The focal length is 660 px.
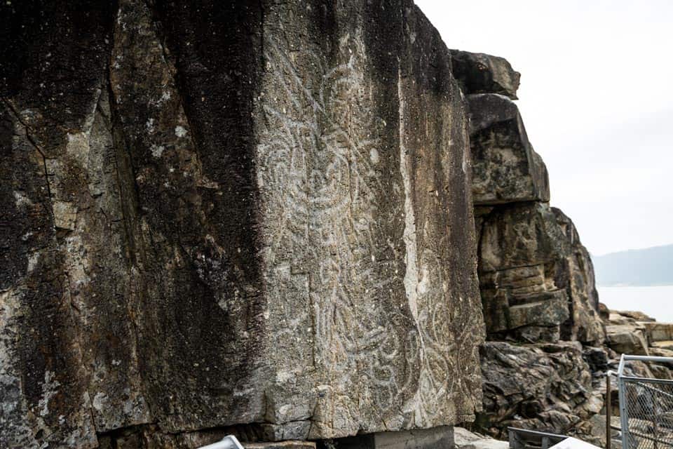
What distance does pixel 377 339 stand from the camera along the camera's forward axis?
4312 millimetres

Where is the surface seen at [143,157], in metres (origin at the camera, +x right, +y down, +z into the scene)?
(-1.09, -0.38, 3.74)

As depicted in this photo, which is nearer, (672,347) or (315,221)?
(315,221)

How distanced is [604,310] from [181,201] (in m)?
15.7

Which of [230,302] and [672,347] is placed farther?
[672,347]

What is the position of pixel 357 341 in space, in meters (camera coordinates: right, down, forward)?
(0.14, 0.74, 4.20)

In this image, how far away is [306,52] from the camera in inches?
159

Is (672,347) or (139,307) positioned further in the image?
(672,347)

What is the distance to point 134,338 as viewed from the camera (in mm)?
3832

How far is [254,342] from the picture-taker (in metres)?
3.70

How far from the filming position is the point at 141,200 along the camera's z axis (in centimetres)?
375

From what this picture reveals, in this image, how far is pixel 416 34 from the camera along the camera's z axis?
485 cm

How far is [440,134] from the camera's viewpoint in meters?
4.98

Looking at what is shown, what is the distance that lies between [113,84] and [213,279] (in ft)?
4.09

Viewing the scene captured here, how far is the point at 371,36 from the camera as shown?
4.41m

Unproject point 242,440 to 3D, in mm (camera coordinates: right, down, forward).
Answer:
(-544, 1254, 3844)

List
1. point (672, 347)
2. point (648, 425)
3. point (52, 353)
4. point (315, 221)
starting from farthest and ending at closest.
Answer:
point (672, 347) → point (648, 425) → point (315, 221) → point (52, 353)

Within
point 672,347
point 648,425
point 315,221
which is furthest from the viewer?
point 672,347

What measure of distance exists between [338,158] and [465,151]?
1.57m

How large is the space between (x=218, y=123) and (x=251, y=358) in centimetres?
134

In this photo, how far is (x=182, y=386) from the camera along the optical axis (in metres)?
3.73

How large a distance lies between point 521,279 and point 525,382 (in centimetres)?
227

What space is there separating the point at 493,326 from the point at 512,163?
2.68 metres
